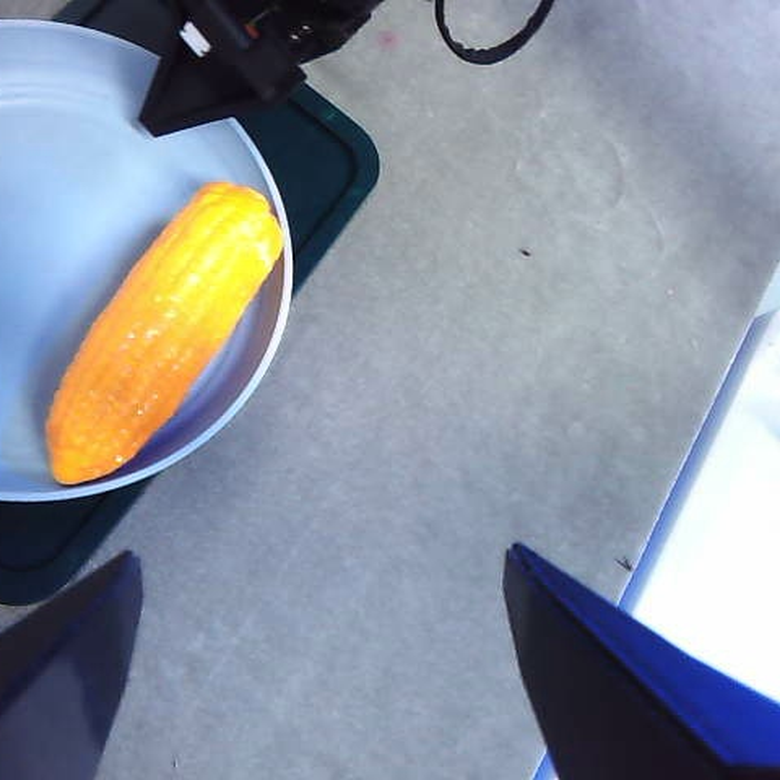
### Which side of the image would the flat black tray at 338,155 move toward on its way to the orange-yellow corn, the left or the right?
left

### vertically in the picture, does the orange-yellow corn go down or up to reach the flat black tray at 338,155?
up

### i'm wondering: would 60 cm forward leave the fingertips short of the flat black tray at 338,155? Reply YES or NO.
NO

